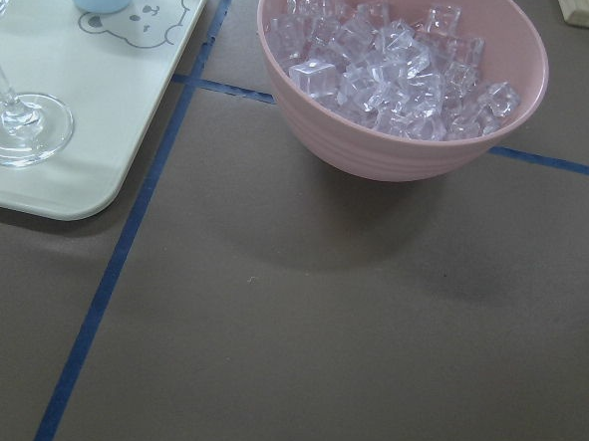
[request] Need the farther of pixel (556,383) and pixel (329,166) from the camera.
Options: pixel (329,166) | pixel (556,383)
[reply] pixel (329,166)
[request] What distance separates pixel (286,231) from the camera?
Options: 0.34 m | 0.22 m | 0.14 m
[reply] 0.34 m
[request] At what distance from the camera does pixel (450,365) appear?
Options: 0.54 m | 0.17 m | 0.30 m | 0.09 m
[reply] 0.30 m
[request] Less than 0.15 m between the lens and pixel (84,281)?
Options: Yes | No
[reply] No
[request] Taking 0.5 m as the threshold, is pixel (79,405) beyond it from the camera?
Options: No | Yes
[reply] No
